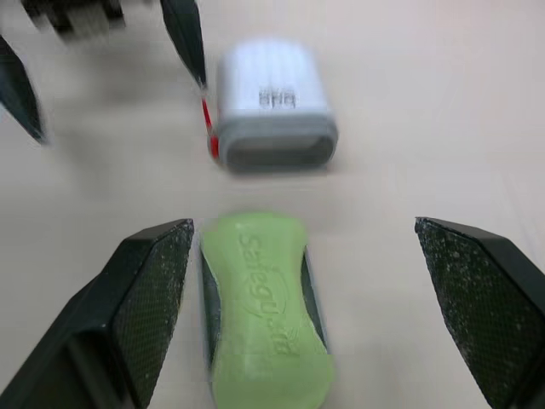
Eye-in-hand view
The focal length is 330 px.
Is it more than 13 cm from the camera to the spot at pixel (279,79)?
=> yes
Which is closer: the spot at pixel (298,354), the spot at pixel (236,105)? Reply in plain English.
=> Of the spot at pixel (236,105) and the spot at pixel (298,354), the one nearer the lens is the spot at pixel (298,354).
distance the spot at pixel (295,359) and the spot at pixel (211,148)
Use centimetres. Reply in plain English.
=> In the real scene, the spot at pixel (295,359) and the spot at pixel (211,148) are separated by 12.7 cm, point to point.
